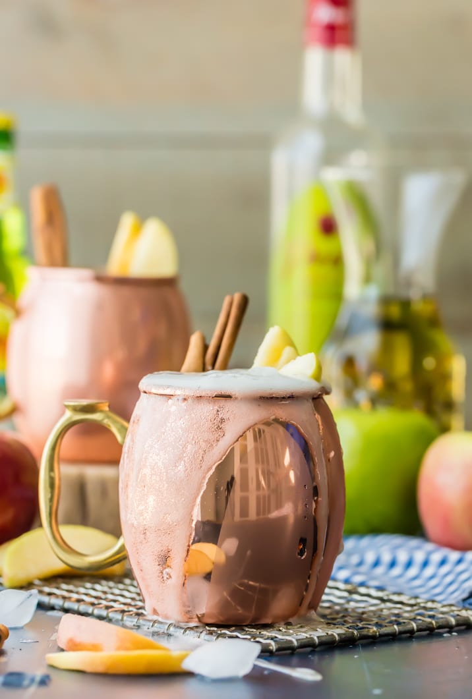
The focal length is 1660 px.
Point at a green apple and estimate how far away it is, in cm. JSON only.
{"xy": [382, 468], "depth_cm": 86.6}
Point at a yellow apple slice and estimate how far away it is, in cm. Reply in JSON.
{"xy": [120, 662], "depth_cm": 62.0}
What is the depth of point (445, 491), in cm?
82.8
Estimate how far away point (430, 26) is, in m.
1.53
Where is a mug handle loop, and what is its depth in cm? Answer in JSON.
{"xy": [55, 483], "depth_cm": 68.9}
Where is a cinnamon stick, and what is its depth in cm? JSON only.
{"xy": [48, 226], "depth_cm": 87.5}
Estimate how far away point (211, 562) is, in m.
0.66
